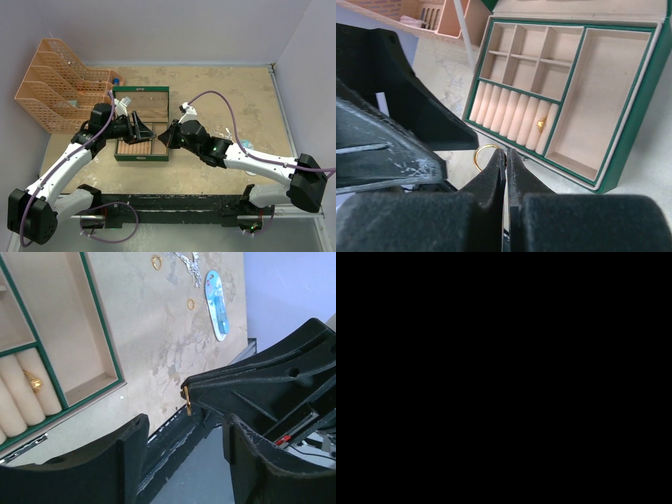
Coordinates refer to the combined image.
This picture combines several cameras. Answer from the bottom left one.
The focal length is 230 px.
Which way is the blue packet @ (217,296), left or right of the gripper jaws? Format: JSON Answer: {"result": "right"}
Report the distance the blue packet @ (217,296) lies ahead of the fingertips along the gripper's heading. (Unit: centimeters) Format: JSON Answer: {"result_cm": 42.5}
